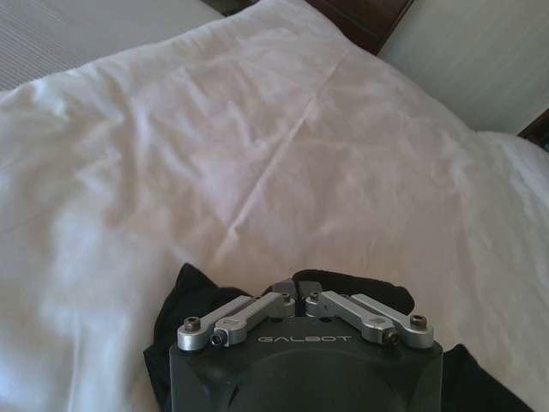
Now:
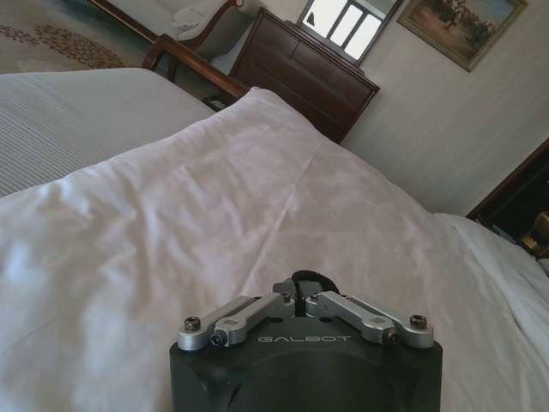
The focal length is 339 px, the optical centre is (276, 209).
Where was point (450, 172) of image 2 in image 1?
[500, 87]
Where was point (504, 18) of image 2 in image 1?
out of view
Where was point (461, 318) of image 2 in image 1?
[501, 239]
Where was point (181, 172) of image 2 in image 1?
[180, 75]
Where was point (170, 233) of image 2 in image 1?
[164, 140]
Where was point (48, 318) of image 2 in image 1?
[9, 225]
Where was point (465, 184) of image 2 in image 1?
[516, 101]
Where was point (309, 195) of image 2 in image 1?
[332, 104]
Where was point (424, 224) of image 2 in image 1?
[465, 141]
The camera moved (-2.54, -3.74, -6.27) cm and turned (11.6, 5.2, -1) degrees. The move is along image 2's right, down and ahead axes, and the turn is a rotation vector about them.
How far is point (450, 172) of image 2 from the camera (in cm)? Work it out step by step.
Match in image 1: (500, 87)
Lens distortion: small
Corrected for the turn = (500, 87) rotated by (-11.6, -5.2, 1) degrees = (450, 168)
Parallax in y = 168 - 172 = -4 px, too small to triangulate
Estimated depth ~ 324.4 cm
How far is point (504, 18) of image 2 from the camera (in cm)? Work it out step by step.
Match in image 1: out of view, so can't triangulate
Estimated depth ~ 269.1 cm
